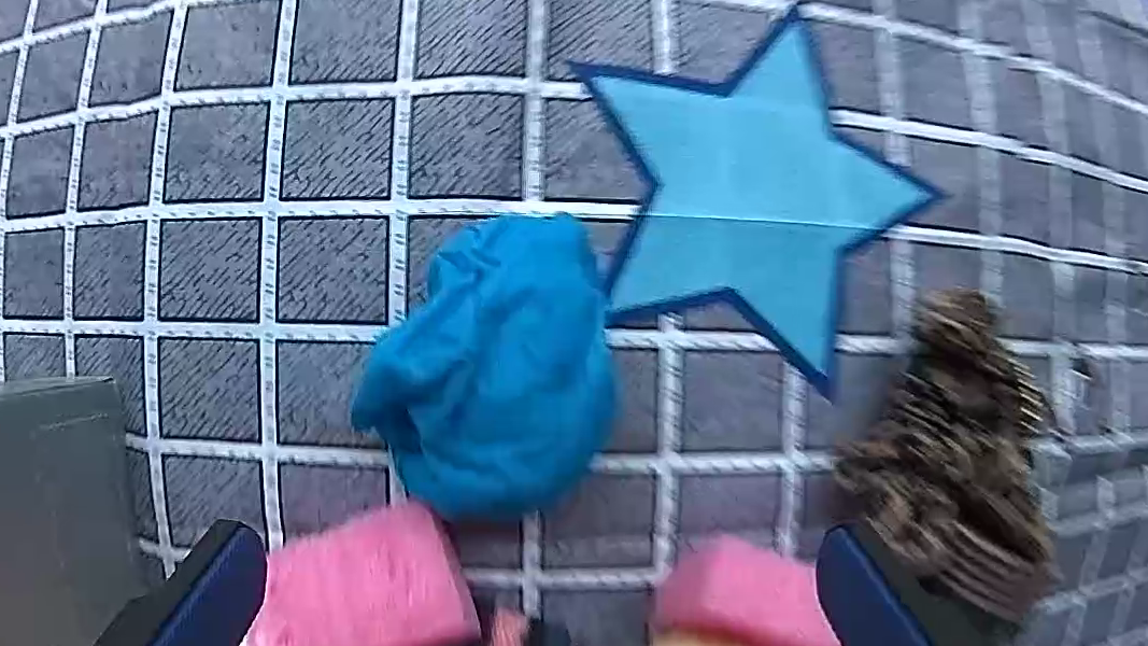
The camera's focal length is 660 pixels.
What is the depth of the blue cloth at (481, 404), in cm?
17.7
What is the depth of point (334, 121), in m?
0.192
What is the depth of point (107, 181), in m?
0.188
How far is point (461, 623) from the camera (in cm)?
16.0
